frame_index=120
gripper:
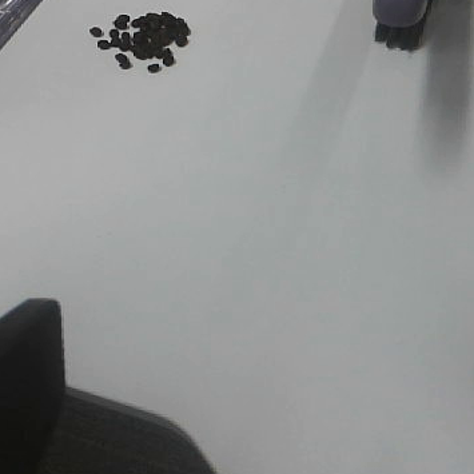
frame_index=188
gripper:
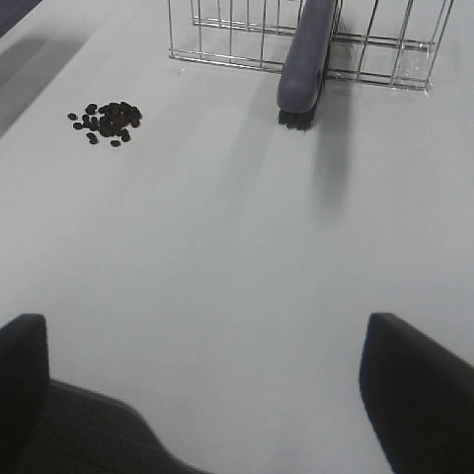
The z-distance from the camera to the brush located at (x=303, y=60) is 35.3 cm.
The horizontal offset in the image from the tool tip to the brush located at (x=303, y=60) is 7.6 cm to the right.
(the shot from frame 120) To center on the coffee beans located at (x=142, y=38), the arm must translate left.
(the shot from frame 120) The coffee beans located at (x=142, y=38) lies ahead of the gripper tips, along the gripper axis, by 42.8 cm.
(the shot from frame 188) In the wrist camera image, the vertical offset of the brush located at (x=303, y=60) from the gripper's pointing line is 5.3 cm up.
